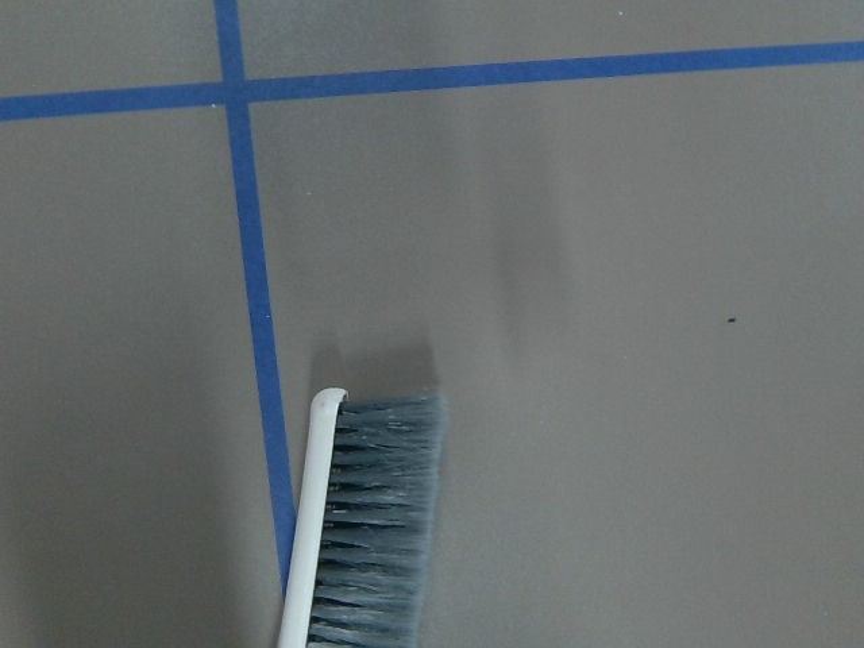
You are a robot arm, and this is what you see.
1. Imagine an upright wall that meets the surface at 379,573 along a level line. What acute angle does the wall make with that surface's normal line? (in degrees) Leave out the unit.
9
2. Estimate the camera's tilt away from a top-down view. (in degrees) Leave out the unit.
7
